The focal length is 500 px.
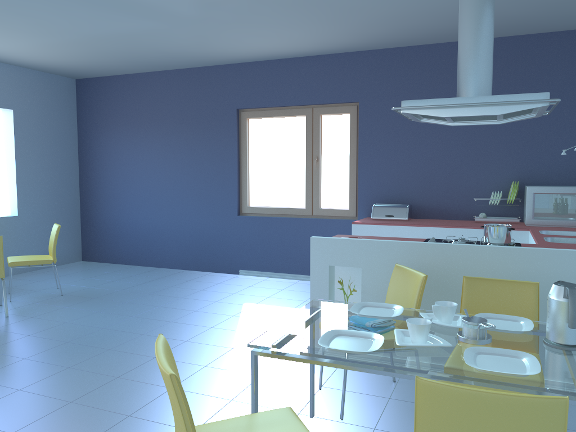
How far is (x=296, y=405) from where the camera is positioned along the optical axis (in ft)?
8.60

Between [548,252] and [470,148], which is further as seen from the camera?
[470,148]

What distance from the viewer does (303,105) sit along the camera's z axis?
5581 mm

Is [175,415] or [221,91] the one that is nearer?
[175,415]

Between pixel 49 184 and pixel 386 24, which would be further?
pixel 49 184

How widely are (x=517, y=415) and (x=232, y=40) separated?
14.4 ft

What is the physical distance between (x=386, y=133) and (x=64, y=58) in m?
3.66

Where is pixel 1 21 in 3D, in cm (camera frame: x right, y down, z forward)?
(-242, -165, 421)

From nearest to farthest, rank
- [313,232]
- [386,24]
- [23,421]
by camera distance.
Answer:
[23,421] → [386,24] → [313,232]

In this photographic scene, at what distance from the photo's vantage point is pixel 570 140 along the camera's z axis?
4.55 m

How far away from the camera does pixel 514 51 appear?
4677 millimetres

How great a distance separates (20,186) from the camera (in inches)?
238

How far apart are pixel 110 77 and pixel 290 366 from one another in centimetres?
497

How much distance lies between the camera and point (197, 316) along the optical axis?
14.0 ft

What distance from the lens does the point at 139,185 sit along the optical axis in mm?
6497

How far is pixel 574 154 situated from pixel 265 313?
10.3 feet

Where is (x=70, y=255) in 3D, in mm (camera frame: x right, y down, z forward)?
(-2964, 541, 6801)

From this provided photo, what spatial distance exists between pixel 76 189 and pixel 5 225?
1.16 metres

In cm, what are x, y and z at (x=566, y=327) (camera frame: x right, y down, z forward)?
(98, 39, 175)

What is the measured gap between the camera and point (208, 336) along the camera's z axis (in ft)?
12.2

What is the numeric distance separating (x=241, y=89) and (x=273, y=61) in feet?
1.66

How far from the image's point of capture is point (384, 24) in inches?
170

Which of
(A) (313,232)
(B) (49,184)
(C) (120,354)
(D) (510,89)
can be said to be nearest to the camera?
(C) (120,354)
